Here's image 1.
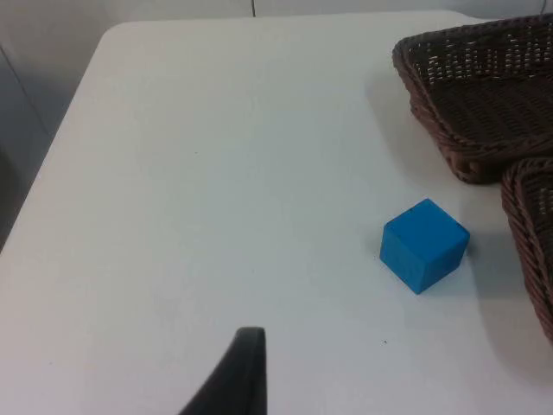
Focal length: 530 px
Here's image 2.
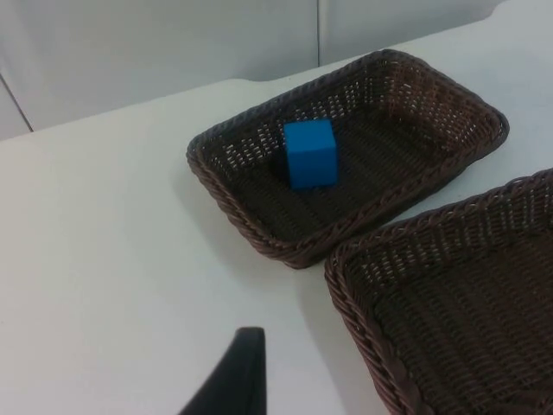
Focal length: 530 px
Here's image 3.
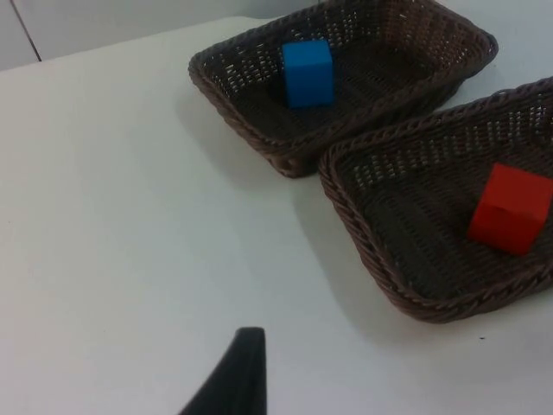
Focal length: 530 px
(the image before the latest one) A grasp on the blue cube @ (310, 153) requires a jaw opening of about 5 cm.
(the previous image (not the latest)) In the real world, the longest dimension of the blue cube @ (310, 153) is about 7 cm.
